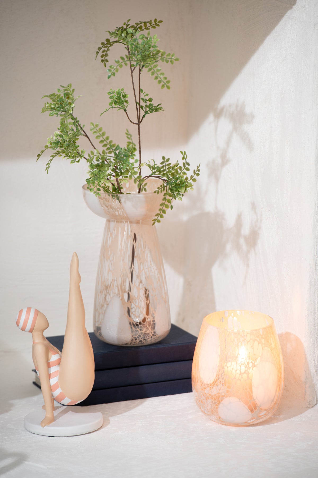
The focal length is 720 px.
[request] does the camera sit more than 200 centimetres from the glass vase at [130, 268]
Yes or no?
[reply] no
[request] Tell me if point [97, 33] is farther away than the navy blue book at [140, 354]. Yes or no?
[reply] yes
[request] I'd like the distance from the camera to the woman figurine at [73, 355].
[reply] 93.9 centimetres
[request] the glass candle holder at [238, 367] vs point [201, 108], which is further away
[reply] point [201, 108]
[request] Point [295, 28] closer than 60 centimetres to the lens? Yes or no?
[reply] no
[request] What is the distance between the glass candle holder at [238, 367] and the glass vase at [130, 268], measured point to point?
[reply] 23.2 centimetres
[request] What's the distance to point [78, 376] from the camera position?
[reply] 93.9 centimetres
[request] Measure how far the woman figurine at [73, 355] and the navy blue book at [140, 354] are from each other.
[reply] 14.2 centimetres
